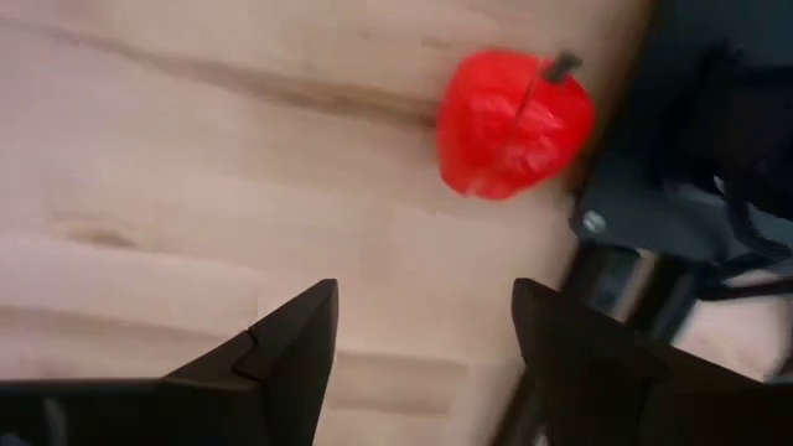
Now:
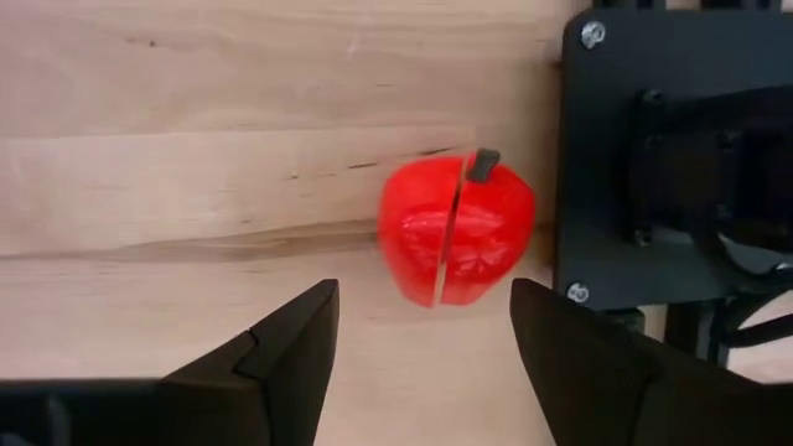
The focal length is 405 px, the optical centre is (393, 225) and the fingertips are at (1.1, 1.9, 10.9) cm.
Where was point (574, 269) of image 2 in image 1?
[596, 200]
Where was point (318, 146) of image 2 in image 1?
[403, 14]
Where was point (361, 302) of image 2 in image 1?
[393, 180]
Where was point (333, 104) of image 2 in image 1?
out of view
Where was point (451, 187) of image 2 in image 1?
[524, 82]
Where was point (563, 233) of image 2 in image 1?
[600, 162]
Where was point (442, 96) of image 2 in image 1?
out of view
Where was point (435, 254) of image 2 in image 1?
[490, 141]
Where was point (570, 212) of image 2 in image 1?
[615, 142]
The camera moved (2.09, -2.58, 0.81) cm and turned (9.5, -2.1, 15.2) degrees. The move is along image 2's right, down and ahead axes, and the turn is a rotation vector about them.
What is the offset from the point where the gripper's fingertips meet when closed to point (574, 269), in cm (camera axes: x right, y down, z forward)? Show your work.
In image 1: (596, 200)
Lens distortion: small
With the camera's turn undone = (596, 200) rotated by (-9.5, 2.1, -15.2) degrees = (608, 212)
Shift in y = 212 - 269 = -57 px
Pixels from centre = 212 - 225 = -13 px
Depth = (focal length × move down - pixels from centre × move ahead) / shift = (405 × (-2.58) - (-13) × 0.81) / (-57) = (-1044.9 - (-10.53)) / (-57) = -1034.37 / (-57) = 18.1 cm
Right of the camera = (x - centre x) × depth / focal length = (574 - 393) × 18.1 / 405 = 8.1 cm
Down from the camera = (y - centre y) × depth / focal length = (269 - 225) × 18.1 / 405 = 2.0 cm
From the fingertips = (right, down, depth) - fingertips = (8.1, 2.0, 18.1) - (1.1, 1.9, 10.9) = (7.0, 0.1, 7.2) cm
Between the fingers? no
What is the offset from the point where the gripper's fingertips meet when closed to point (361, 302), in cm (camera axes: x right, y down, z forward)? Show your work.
In image 1: (393, 180)
Lens distortion: small
With the camera's turn undone = (393, 180) rotated by (-9.5, 2.1, -15.2) degrees = (405, 246)
Shift in y = 246 - 302 = -56 px
Pixels from centre = 246 - 225 = 21 px
Depth = (focal length × move down - pixels from centre × move ahead) / shift = (405 × (-2.58) - 21 × 0.81) / (-56) = (-1044.9 - 17.01) / (-56) = -1061.91 / (-56) = 19.0 cm
Right of the camera = (x - centre x) × depth / focal length = (361 - 393) × 19.0 / 405 = -1.5 cm
Down from the camera = (y - centre y) × depth / focal length = (302 - 225) × 19.0 / 405 = 3.6 cm
From the fingertips = (right, down, depth) - fingertips = (-1.5, 3.6, 19.0) - (1.1, 1.9, 10.9) = (-2.6, 1.7, 8.1) cm
Between the fingers? no
